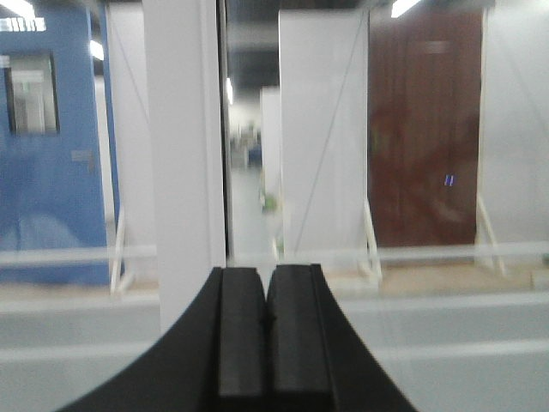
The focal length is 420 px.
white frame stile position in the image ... (184, 154)
